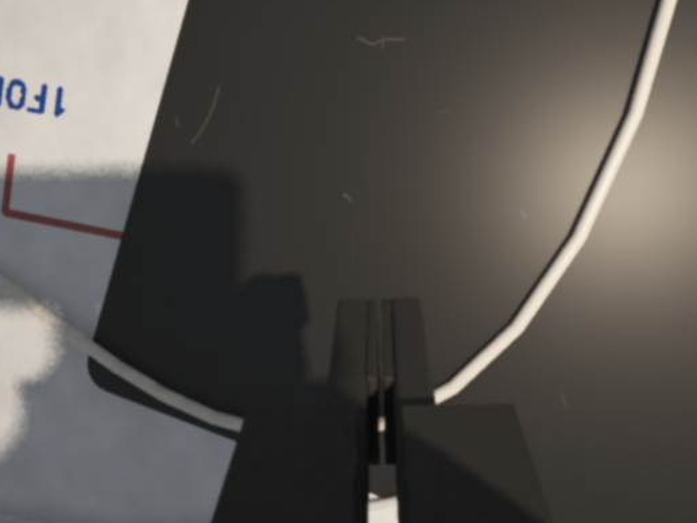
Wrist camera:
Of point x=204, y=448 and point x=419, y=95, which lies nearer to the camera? Point x=419, y=95
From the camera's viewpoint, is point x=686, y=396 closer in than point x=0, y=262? Yes
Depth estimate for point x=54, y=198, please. 23.8 centimetres
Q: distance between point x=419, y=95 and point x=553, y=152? 5.8 centimetres
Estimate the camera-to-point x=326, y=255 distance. 21.8 centimetres
